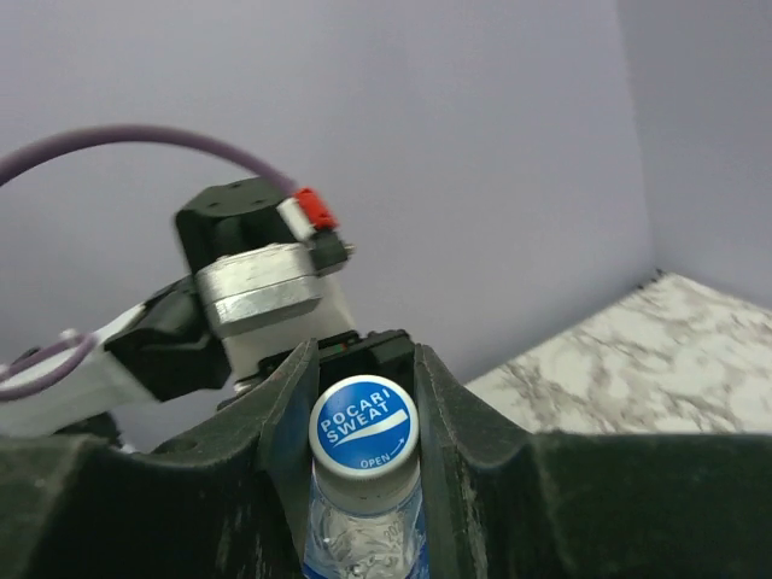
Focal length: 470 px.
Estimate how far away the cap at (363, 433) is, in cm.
11.6
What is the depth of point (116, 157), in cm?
57.6
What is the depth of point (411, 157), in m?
0.686
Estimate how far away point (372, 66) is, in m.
0.625
